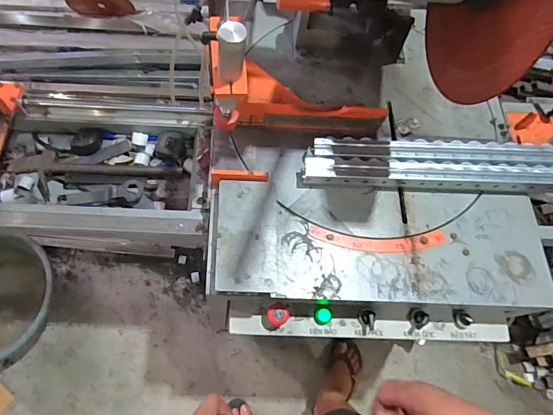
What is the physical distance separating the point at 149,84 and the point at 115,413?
1.17 meters

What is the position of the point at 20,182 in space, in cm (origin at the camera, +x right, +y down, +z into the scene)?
(-56.1, -5.4, 81.9)

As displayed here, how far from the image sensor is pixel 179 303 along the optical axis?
52.49 inches

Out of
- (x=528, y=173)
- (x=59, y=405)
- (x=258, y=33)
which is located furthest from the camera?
(x=59, y=405)

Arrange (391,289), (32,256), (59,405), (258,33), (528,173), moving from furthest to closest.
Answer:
(32,256) → (59,405) → (258,33) → (528,173) → (391,289)

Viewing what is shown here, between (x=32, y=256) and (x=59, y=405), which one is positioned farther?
(x=32, y=256)

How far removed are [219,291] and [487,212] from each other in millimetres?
532

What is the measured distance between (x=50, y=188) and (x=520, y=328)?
1481mm

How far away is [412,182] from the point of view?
2.568ft

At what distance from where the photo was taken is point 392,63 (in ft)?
3.10

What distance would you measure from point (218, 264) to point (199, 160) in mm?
267

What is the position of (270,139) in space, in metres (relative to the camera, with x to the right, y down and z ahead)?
(-0.014, -0.140, 0.818)

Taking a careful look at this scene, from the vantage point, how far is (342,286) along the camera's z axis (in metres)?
0.72

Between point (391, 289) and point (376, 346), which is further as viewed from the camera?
point (376, 346)

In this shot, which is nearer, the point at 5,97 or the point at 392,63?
the point at 5,97

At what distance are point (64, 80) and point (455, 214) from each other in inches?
59.01

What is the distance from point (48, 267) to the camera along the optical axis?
1.20 metres

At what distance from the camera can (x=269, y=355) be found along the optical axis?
1.31 metres

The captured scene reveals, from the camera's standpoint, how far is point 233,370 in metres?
1.28

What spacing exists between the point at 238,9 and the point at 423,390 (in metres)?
0.88

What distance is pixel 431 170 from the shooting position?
0.78m

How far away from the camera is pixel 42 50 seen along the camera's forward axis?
1538 mm

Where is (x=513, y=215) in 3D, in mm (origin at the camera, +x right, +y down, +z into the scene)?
(444, 13, 815)
